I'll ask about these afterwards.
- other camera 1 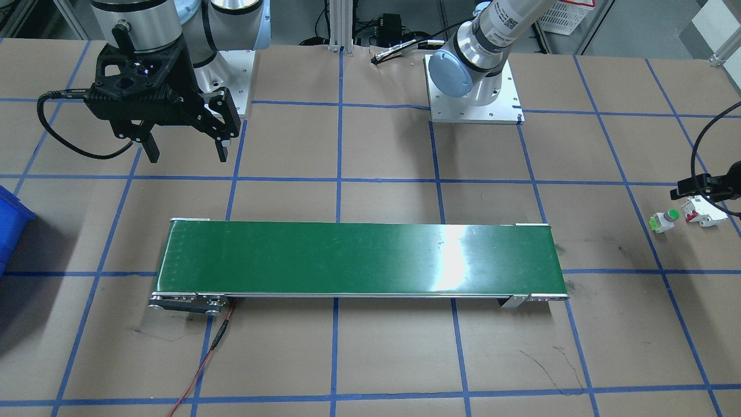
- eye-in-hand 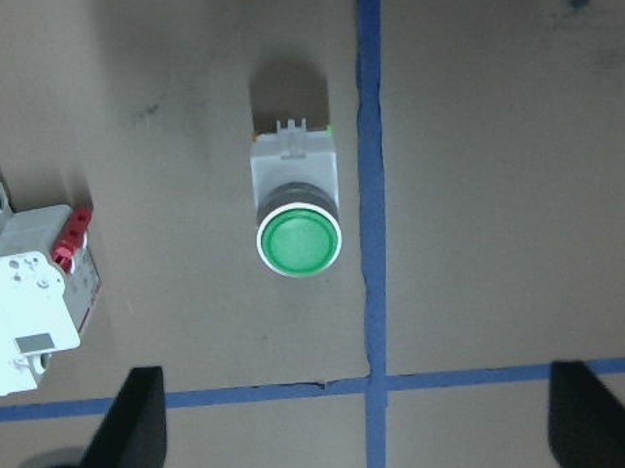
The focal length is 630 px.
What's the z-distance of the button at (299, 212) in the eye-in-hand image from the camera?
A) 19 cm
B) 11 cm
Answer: A
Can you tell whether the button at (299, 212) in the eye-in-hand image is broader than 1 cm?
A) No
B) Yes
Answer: B
